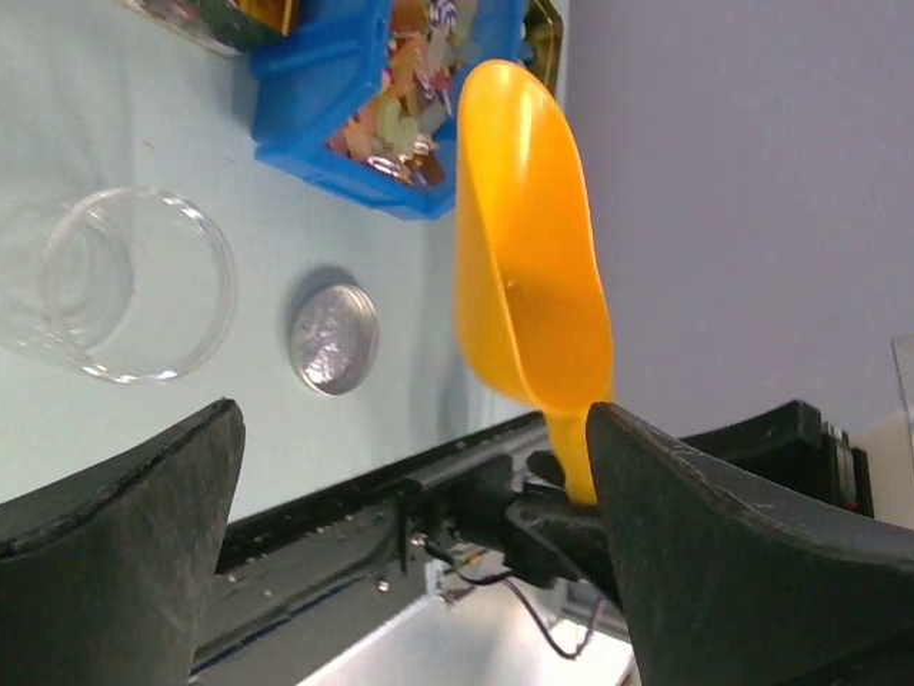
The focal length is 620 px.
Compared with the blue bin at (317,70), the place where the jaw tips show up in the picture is lower.
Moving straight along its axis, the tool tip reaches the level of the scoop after 3 in.
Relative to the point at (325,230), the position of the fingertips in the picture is lower.
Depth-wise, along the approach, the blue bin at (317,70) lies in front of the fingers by 11 in.
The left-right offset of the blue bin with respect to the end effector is 2 in left.
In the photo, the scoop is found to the right of the gripper.
